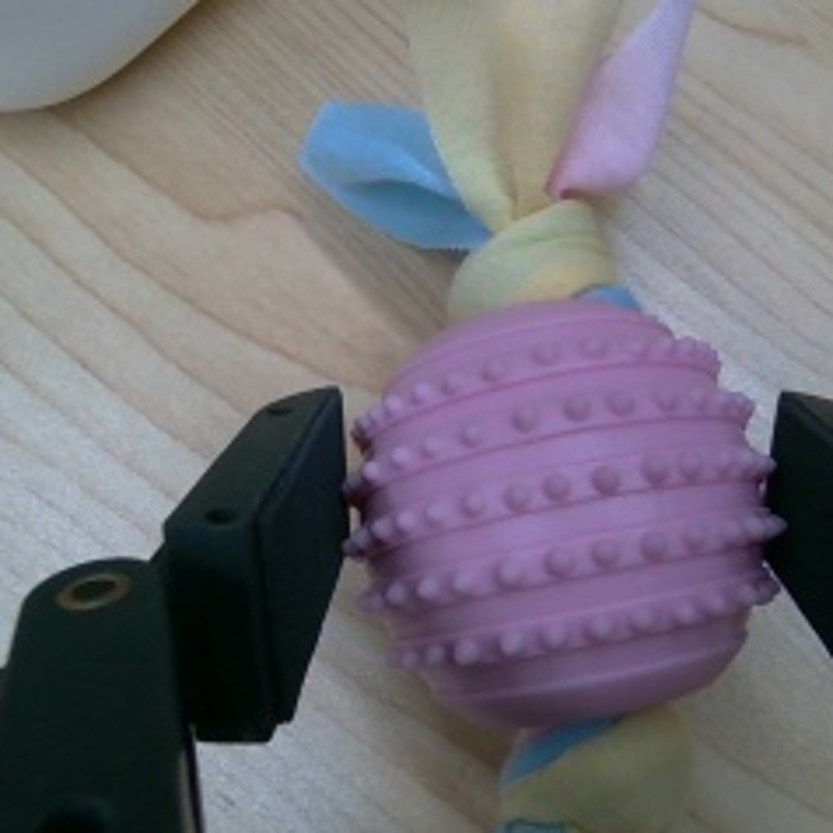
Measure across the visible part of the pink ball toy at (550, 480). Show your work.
Physical size ≈ 4.3 cm
Endpoints: (499, 312), (623, 713)
Apparent size = sqrt((623 - 499)^2 + (713 - 312)^2) = 420 px
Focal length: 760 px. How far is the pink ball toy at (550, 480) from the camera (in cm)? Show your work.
Depth = focal length * physical size / apparent size = 760 * 4.3 / 420 = 7.8 cm
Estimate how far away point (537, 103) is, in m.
0.093
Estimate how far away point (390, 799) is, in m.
0.124
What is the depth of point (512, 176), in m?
0.096
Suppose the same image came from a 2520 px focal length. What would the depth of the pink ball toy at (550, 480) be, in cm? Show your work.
Depth = focal length * physical size / apparent size = 2520 * 4.3 / 420 = 25.8 cm
